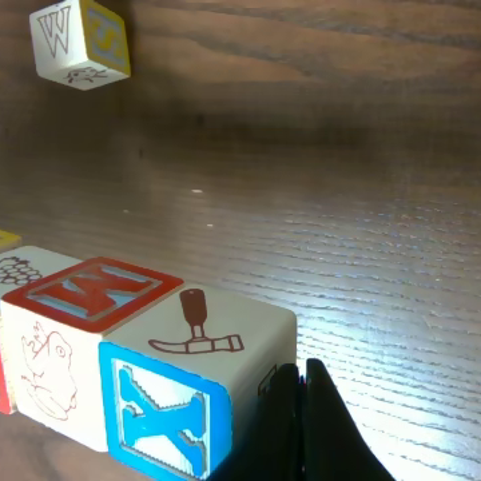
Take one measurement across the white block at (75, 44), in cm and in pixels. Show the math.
Actual span ≈ 4.2 cm
Opposite edges: (33, 50), (126, 38)
Span in the image = √((126 - 33)² + (50 - 38)²) = 94 px
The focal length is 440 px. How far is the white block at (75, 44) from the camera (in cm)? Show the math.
Distance = focal length × actual span / span in the image = 440 × 4.2 / 94 = 19.7 cm
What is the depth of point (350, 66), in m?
0.18
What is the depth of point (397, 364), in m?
0.18
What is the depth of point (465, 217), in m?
0.17
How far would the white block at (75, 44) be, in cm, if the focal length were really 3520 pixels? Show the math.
Distance = focal length × actual span / span in the image = 3520 × 4.2 / 94 = 157.3 cm
